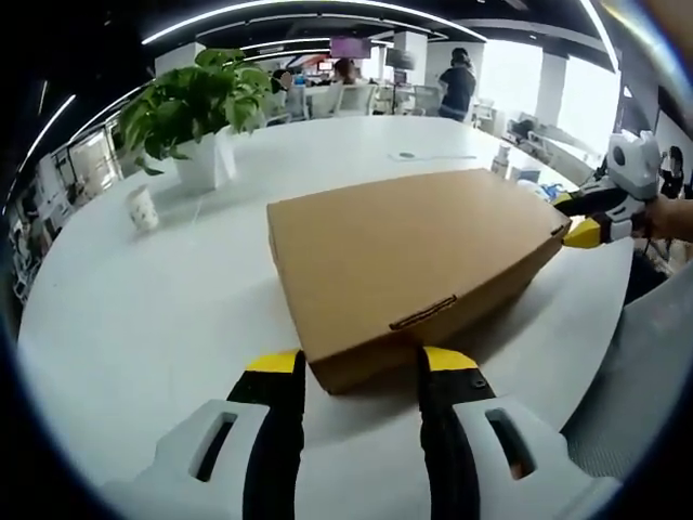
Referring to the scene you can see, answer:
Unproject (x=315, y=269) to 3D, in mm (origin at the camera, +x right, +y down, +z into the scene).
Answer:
(-23, 10, 129)

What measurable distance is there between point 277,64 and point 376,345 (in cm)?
713.1

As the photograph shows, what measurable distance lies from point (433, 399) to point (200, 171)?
52.4 cm

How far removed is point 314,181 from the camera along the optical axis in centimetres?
42.8

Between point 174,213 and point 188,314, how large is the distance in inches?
11.18

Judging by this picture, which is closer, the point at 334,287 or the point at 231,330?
the point at 334,287

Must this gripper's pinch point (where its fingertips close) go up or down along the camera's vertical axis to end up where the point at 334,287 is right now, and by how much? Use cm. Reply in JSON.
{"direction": "up", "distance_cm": 3.2}

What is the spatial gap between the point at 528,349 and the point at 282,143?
2.503 feet

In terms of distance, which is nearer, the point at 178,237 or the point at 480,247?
the point at 480,247

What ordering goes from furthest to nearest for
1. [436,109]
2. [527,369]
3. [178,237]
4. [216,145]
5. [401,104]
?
[401,104], [436,109], [216,145], [178,237], [527,369]

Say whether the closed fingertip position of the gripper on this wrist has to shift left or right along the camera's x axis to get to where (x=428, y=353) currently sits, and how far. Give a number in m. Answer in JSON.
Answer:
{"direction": "right", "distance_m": 0.037}

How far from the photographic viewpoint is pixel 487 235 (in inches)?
5.87

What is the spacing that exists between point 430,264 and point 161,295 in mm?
323

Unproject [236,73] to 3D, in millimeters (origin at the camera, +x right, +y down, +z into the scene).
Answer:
(-253, -377, 325)

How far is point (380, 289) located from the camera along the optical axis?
11.6 centimetres

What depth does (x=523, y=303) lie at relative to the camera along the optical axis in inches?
8.74

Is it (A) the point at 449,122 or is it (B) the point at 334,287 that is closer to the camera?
(B) the point at 334,287

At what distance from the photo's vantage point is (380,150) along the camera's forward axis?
0.572 m

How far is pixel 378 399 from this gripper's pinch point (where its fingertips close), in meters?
0.082

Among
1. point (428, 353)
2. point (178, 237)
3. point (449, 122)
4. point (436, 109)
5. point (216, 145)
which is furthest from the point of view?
point (436, 109)

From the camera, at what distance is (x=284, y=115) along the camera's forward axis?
197.0 cm

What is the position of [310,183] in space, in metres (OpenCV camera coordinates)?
(-0.088, -0.130, 0.422)

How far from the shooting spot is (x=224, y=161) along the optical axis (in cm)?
41.4

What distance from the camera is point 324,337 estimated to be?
9.8 cm

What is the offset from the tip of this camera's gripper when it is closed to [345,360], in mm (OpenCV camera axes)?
(-2, 0, -26)

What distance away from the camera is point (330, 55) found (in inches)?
90.26
